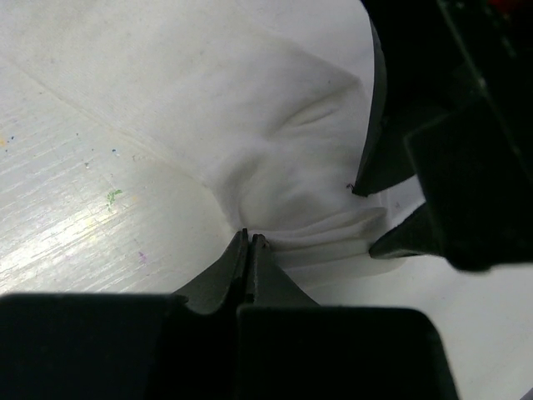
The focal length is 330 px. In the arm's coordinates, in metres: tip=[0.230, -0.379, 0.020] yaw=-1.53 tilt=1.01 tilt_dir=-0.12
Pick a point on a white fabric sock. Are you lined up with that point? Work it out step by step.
White fabric sock: at (275, 142)
Spot straight below the gripper: (248, 240)
Error right in the image: about 0.012 m
Error up in the image: about 0.050 m
Image right, in the arm's axes = (cos(yaw), sin(yaw)) = (cos(-1.53), sin(-1.53)) = (0.041, -0.999)
Image up, in the arm's axes = (-sin(yaw), cos(yaw)) = (0.999, 0.041)
Move = error right * image right + error up * image up = 0.012 * (0.041, -0.999) + 0.050 * (0.999, 0.041) = (0.050, -0.010) m
New position = tip + move = (0.230, -0.379) + (0.050, -0.010) = (0.280, -0.389) m
Length of the move = sqrt(0.050^2 + (-0.010)^2) = 0.051 m
Lined up (within 0.02 m)? 0.051 >= 0.02, so no
